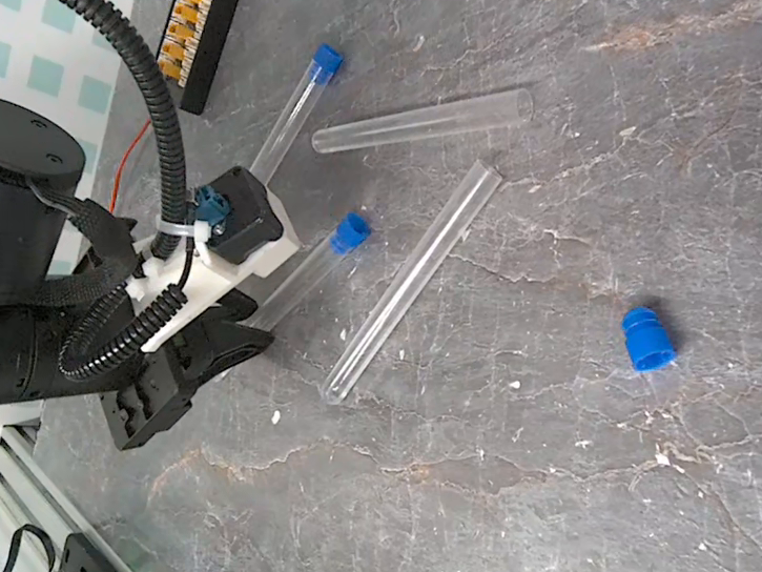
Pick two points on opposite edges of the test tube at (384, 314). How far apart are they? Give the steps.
True size ~ 15.2 cm
Edge pixels: (325, 398), (490, 169)
Size in pixels = sqrt((490 - 325)**2 + (398 - 169)**2) = 282 px
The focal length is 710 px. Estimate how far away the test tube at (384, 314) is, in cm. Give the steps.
Depth = focal length * true size / size in pixels = 710 * 15.2 / 282 = 38.3 cm
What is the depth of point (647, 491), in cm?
27.5
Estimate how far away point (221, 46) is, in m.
0.54
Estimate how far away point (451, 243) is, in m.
0.36
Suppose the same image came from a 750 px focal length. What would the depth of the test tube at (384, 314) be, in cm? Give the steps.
Depth = focal length * true size / size in pixels = 750 * 15.2 / 282 = 40.4 cm
